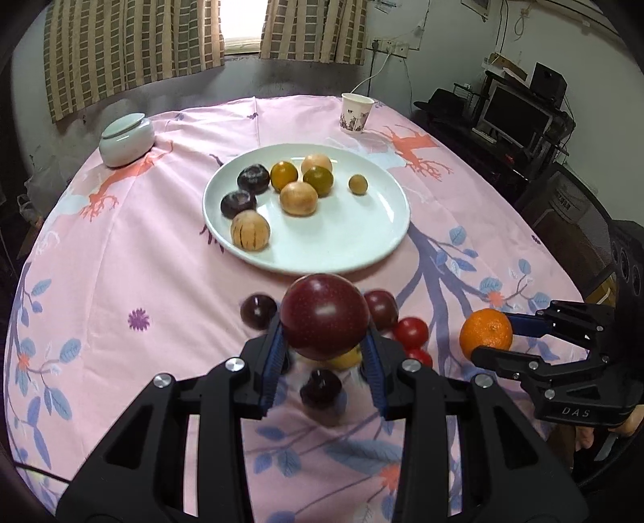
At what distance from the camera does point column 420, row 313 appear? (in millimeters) 237 millimeters
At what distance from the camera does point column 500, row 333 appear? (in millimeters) 140 millimeters
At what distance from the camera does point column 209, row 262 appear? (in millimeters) 249 millimeters
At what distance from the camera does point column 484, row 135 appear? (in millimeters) 927 millimeters
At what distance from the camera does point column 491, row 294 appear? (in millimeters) 255 millimeters
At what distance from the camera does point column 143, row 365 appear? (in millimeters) 165 millimeters
